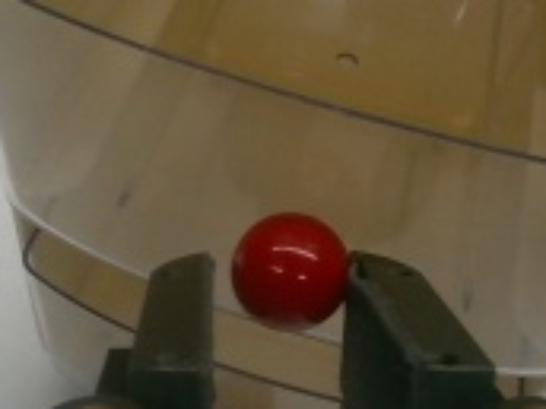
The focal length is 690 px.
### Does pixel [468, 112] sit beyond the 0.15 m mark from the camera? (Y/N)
Y

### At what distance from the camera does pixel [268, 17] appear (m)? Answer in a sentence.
The depth of pixel [268, 17] is 0.281 m.

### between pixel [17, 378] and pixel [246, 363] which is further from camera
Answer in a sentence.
In this photo, of pixel [17, 378] and pixel [246, 363], the more distant one is pixel [17, 378].

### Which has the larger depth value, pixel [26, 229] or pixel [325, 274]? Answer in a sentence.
Between pixel [26, 229] and pixel [325, 274], the greater distance from the camera belongs to pixel [26, 229].

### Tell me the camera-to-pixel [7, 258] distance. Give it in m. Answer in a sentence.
Pixel [7, 258] has a depth from the camera of 0.250 m.

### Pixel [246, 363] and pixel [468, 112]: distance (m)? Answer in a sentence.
Taking depth into account, pixel [246, 363] and pixel [468, 112] are 0.170 m apart.

